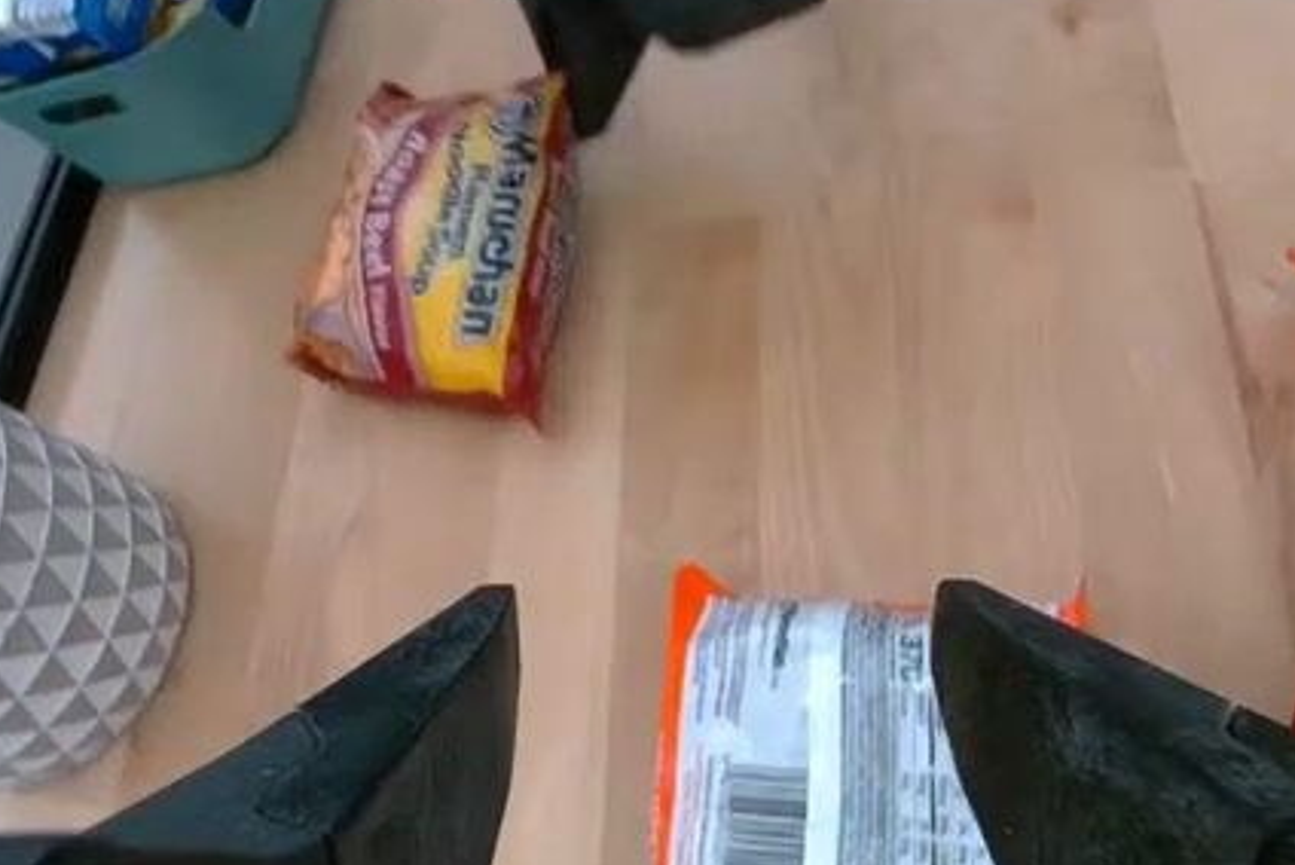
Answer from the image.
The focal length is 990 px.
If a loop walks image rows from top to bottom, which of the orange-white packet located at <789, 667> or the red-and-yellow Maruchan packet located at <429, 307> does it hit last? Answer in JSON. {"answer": "the orange-white packet"}
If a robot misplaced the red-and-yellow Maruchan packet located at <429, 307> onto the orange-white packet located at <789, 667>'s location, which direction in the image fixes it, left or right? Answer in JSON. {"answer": "left"}
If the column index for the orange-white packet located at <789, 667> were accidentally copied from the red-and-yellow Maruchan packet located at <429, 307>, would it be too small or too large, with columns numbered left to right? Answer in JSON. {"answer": "too small"}
